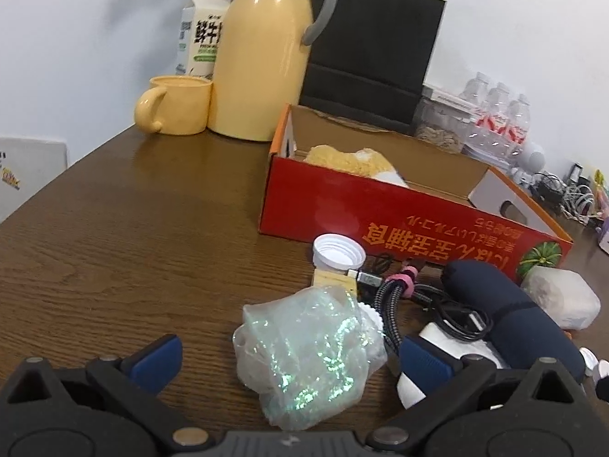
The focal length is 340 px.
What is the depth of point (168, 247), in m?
0.25
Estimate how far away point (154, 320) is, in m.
0.19
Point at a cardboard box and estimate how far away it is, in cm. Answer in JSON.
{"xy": [459, 210], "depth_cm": 25.8}
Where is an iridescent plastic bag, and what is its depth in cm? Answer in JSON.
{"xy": [307, 350], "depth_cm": 13.6}
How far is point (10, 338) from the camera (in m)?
0.15
